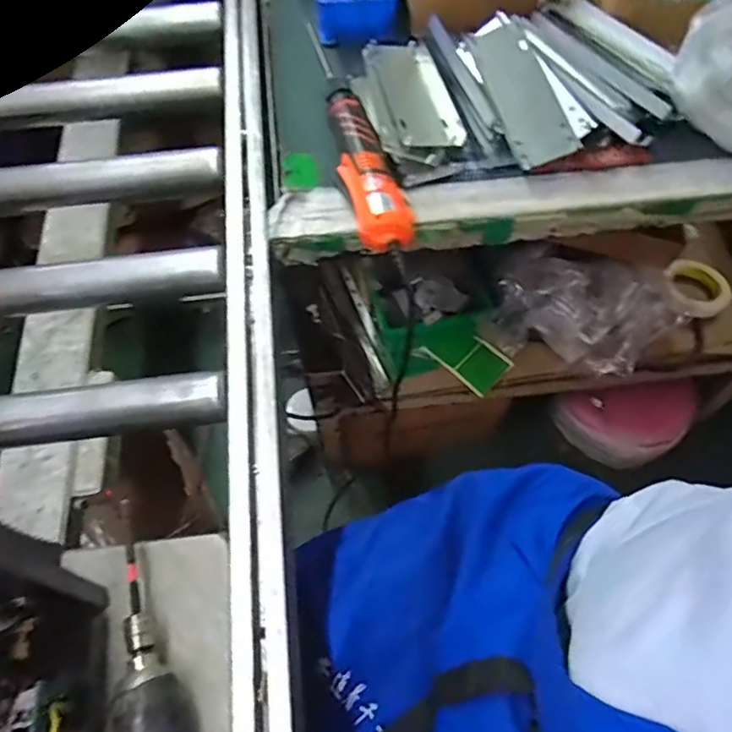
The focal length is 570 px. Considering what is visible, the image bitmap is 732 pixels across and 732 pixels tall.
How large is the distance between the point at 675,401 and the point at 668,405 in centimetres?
1.6

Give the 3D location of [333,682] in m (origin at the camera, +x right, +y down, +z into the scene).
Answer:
(-0.027, 0.260, 0.468)

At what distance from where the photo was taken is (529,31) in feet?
2.122

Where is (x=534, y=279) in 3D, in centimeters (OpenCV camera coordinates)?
(25.8, -13.3, 87.2)

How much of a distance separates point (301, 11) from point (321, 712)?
76.2 centimetres

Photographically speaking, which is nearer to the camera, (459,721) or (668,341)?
(459,721)

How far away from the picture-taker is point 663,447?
3.414ft

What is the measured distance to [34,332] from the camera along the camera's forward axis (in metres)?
0.795

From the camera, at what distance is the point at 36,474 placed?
69.7 cm

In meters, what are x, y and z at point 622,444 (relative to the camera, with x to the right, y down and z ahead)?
(0.485, 0.148, 1.077)

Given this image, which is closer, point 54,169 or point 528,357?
point 54,169

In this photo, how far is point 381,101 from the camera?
24.07 inches

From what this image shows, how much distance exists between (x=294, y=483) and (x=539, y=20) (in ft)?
2.974

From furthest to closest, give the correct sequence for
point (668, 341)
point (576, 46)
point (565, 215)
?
point (668, 341)
point (576, 46)
point (565, 215)

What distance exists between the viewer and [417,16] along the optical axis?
0.682 m

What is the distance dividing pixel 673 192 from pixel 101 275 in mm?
585

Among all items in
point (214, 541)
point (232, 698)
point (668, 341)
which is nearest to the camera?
point (232, 698)

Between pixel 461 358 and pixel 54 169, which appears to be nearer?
pixel 54 169

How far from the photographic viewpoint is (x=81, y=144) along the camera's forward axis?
948 mm

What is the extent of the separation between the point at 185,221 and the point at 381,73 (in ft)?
2.671

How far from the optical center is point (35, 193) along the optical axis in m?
0.659

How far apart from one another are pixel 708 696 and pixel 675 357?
86.1 cm

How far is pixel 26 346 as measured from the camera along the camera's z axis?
0.789 metres
